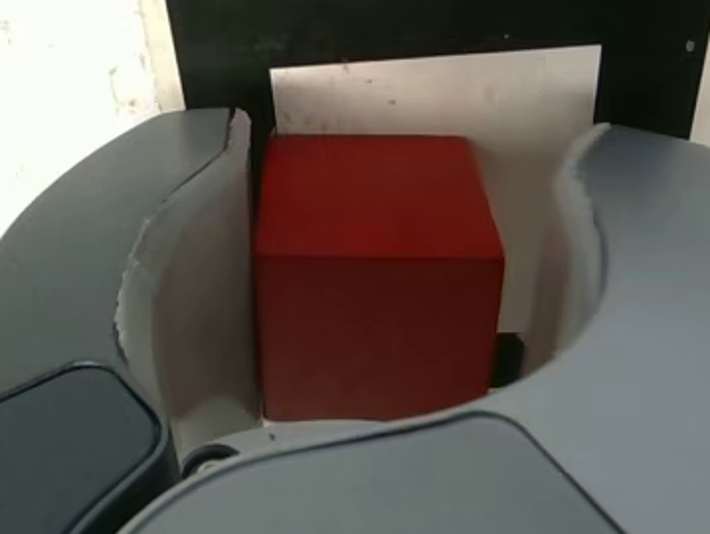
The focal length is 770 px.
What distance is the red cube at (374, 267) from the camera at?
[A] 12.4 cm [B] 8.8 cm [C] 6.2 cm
A
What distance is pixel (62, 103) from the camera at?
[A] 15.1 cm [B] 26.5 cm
A
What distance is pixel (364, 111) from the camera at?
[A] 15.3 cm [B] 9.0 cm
A
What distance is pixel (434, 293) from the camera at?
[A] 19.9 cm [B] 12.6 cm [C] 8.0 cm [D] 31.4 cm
B
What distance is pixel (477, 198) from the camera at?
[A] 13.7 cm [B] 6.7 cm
A
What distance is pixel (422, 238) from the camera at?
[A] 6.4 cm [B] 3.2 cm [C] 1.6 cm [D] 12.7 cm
D
